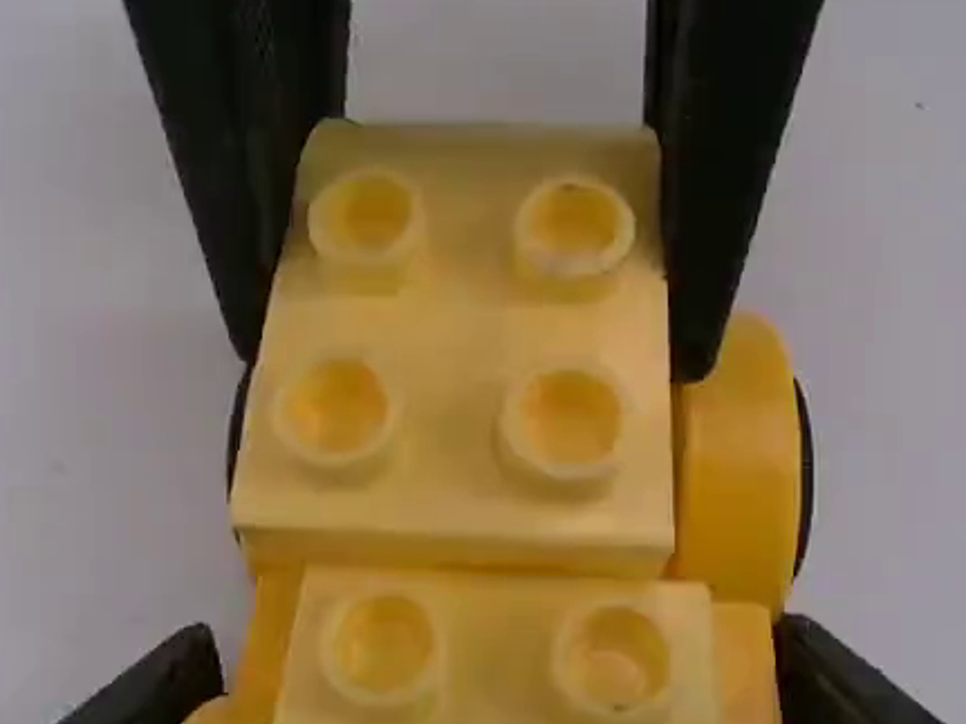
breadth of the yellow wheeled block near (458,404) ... 0.03 metres
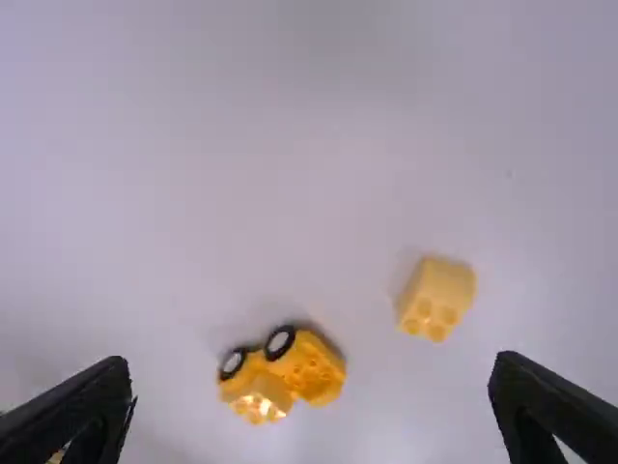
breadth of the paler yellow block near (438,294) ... 0.04 metres
